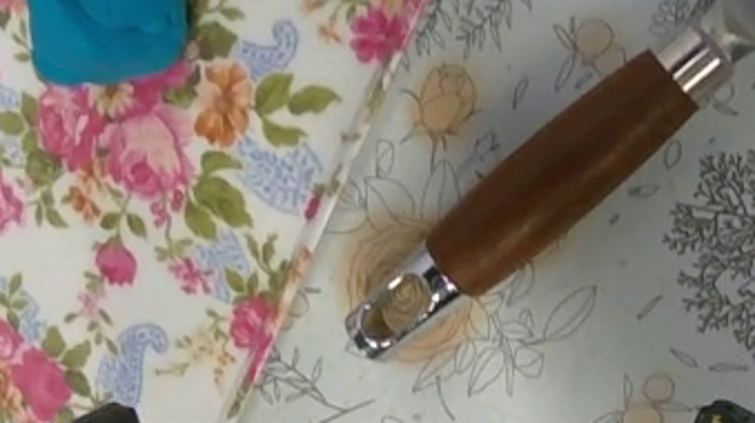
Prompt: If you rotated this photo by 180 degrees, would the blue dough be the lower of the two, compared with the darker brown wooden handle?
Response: yes

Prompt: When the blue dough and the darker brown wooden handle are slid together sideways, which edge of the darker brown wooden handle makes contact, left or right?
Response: left

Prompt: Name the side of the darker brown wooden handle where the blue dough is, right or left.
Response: left

